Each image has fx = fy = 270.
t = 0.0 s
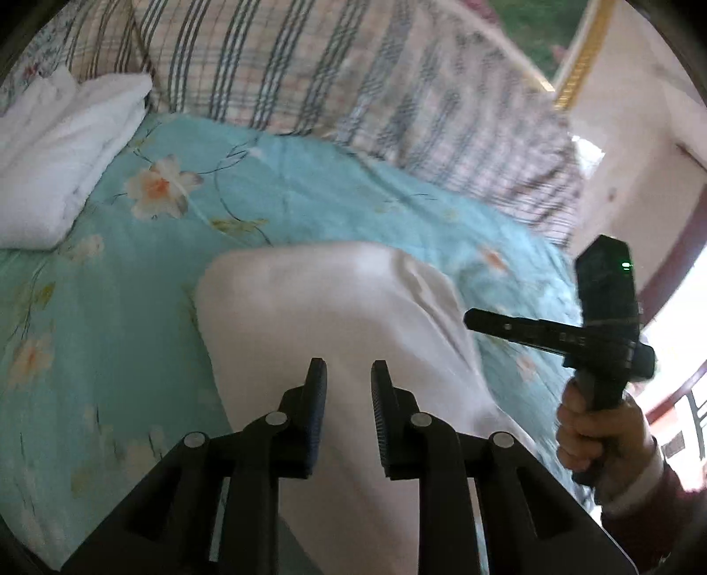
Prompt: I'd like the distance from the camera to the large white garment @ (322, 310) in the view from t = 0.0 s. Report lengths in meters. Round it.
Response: 0.21

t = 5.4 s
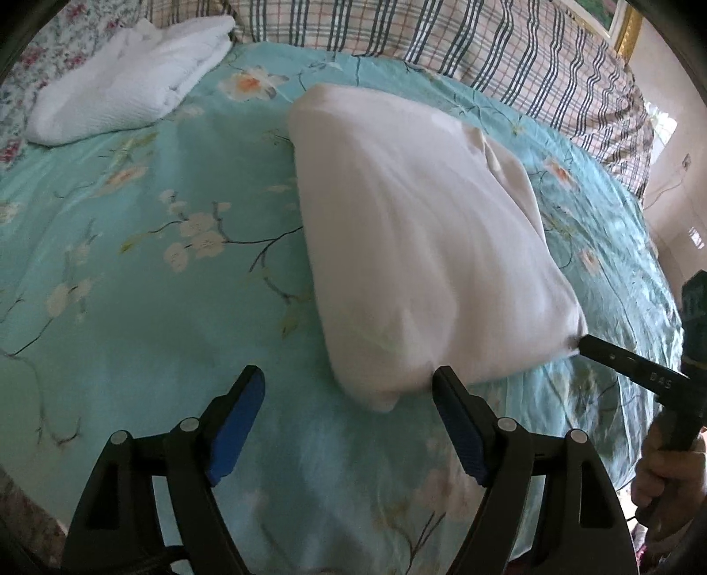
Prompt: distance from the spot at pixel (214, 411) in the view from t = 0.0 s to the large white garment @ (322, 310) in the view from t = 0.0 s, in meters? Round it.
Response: 0.11

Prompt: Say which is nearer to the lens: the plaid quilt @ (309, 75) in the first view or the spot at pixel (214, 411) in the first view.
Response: spot at pixel (214, 411) in the first view

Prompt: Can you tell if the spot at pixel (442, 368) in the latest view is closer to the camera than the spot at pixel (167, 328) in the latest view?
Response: Yes.

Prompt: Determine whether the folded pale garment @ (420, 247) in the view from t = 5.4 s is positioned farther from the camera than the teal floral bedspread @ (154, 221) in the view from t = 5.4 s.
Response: No.

